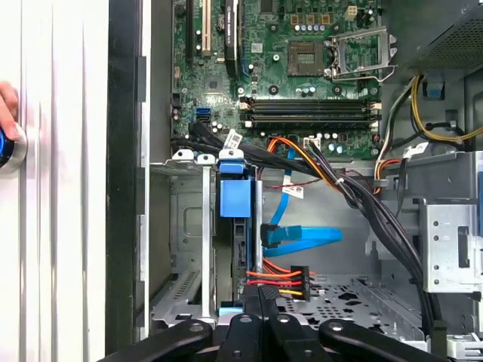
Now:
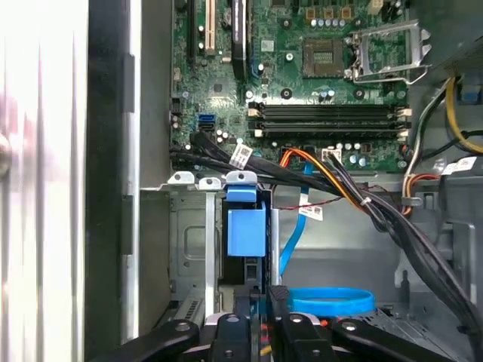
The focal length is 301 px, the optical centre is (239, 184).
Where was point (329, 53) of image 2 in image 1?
[311, 55]
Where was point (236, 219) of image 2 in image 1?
[227, 187]
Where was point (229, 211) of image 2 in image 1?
[221, 181]
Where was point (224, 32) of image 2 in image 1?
[218, 35]
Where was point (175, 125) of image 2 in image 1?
[175, 117]
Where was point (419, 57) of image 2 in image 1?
[387, 58]
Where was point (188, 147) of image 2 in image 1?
[187, 136]
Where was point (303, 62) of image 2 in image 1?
[288, 62]
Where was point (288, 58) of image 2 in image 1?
[275, 59]
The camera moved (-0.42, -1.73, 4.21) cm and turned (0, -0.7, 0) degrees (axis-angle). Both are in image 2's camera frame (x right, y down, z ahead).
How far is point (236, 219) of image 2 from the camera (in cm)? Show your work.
Match in image 1: (227, 187)
Lens distortion: small
Corrected for the turn = (227, 187) rotated by (0, 0.7, 0) degrees = (231, 187)
Disparity in y = 187 - 219 = -32 px
Pixels from centre = 187 - 184 = 3 px
Depth = (focal length · move down - pixels from centre · move ahead) / disparity = (301 · (-1.73) - 3 · 4.21) / (-32) = (-520.73 - 12.63) / (-32) = -533.36 / (-32) = 16.7 cm
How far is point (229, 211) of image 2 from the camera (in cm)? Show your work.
Match in image 1: (221, 181)
Lens distortion: small
Corrected for the turn = (221, 181) rotated by (0, 0.7, 0) degrees = (225, 181)
Disparity in y = 181 - 211 = -30 px
Pixels from centre = 181 - 184 = -3 px
Depth = (focal length · move down - pixels from centre · move ahead) / disparity = (301 · (-1.73) - (-3) · 4.21) / (-30) = (-520.73 - (-12.63)) / (-30) = -508.1 / (-30) = 16.9 cm
